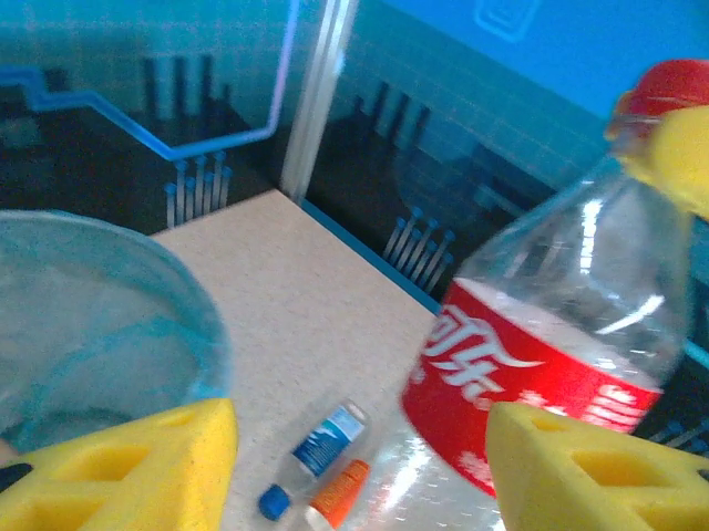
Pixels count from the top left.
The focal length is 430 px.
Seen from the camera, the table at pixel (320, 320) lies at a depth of 702 millimetres.
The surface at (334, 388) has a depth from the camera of 619 millimetres.
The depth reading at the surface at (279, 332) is 662 millimetres.
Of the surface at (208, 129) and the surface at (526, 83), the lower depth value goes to the surface at (526, 83).
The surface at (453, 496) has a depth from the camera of 125 millimetres.
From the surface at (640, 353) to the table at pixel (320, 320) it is 608 millimetres.
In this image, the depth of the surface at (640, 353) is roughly 112 millimetres.
